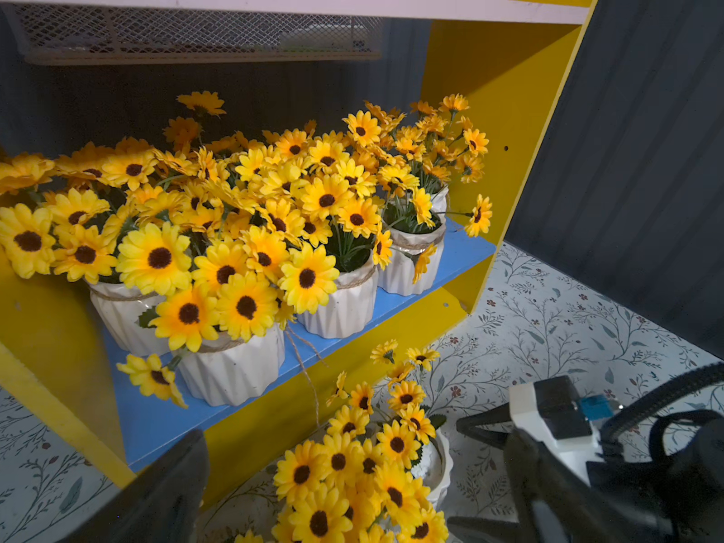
Robot gripper question: is the white ribbed pot seen at x=230, y=372 within 21 centimeters of the fingertips in a straight line?
a) Yes b) No
Answer:
a
quick one: does the sunflower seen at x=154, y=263 have to move left or right to line up with the gripper?
a) left b) right
Answer:
b
For moving the sunflower to the white ribbed pot seen at x=230, y=372, state the direction in the image: up or down.
a) up b) down
Answer:
b
If the camera-carrying gripper advances 3.4 centimeters, do the fingertips stop short of the point even with the sunflower?
a) Yes b) No
Answer:
a
